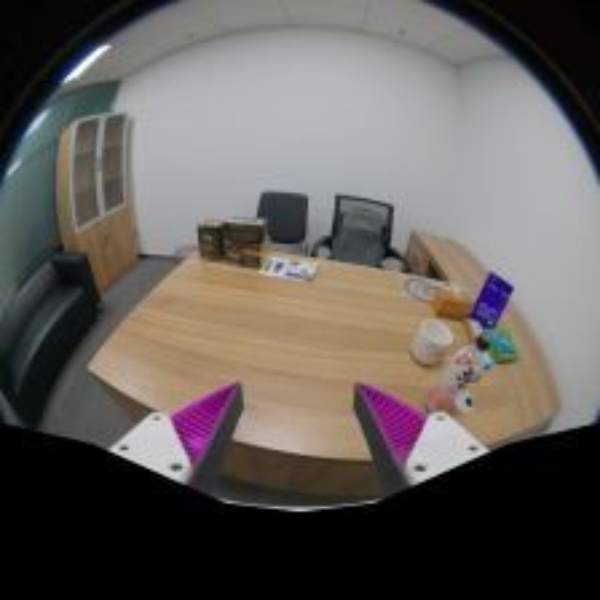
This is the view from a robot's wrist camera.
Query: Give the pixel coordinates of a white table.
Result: Not in this picture
Query: The spot at (x=365, y=202) and the large oval wooden table at (x=255, y=328): which one is nearer to the camera?
Result: The large oval wooden table at (x=255, y=328)
